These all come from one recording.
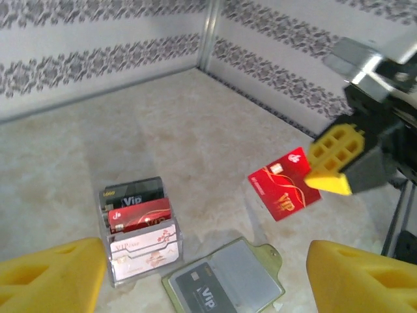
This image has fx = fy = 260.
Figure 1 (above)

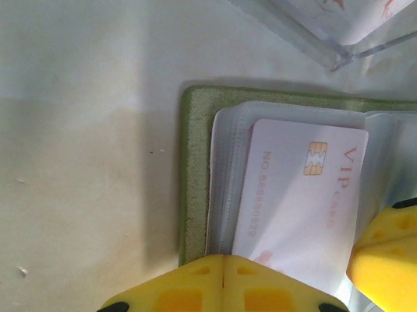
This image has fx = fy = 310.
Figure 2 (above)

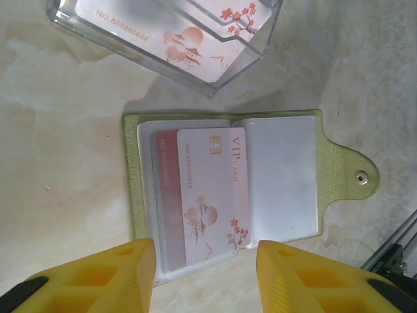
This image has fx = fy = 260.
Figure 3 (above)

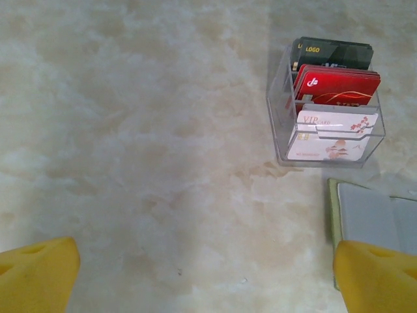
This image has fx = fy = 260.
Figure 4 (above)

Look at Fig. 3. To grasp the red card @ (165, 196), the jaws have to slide left.
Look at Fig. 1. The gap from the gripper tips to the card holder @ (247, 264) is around 34cm.
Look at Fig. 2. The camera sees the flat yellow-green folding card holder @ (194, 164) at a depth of 9cm.
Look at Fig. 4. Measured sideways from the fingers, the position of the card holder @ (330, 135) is 13cm right.
